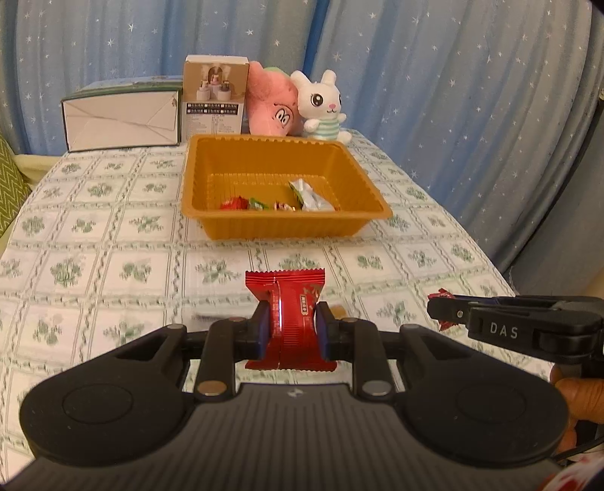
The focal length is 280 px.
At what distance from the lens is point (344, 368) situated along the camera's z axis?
24.9cm

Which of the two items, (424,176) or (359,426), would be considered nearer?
(359,426)

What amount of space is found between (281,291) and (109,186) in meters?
0.402

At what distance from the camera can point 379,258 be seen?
0.386 metres

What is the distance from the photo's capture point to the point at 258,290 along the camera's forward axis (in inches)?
6.11

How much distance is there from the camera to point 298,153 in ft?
1.579

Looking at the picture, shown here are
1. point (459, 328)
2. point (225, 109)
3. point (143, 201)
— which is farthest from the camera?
point (225, 109)

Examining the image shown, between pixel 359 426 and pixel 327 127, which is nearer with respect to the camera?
pixel 359 426

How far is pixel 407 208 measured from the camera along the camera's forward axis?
50.5 cm

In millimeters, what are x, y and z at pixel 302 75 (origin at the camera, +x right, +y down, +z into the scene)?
(17, -356, 542)

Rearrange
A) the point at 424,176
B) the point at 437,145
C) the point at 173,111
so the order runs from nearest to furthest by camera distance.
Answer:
the point at 173,111 → the point at 437,145 → the point at 424,176

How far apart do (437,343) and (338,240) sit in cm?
32.1

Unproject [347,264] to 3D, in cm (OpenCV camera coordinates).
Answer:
(7.0, 3.4, 36.6)

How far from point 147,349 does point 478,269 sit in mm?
492

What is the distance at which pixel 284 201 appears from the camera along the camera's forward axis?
441 millimetres

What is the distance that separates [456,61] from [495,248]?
0.852 m

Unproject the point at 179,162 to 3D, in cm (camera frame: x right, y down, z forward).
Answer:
(-21.5, -14.3, 48.2)

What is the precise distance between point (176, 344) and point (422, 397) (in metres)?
0.073

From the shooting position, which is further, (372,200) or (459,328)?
(372,200)

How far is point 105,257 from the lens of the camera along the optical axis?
29.3 cm

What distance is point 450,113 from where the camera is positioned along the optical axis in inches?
30.93

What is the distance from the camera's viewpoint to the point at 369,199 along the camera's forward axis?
0.403 m

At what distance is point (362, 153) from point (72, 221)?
0.633 m
